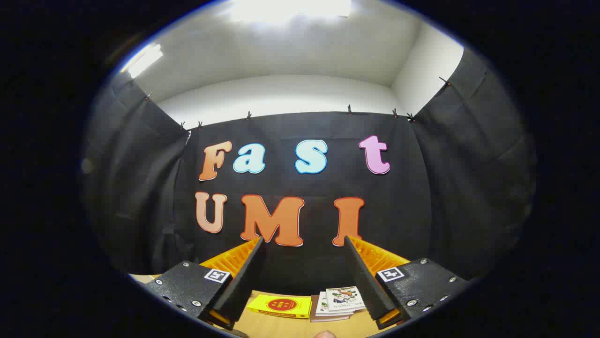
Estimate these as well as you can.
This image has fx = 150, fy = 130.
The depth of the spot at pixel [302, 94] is 67 in.
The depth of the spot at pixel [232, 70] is 63 in.
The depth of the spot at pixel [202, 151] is 41 in.
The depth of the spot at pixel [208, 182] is 36 in.
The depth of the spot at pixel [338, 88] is 70 in.
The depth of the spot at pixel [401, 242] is 24 in.
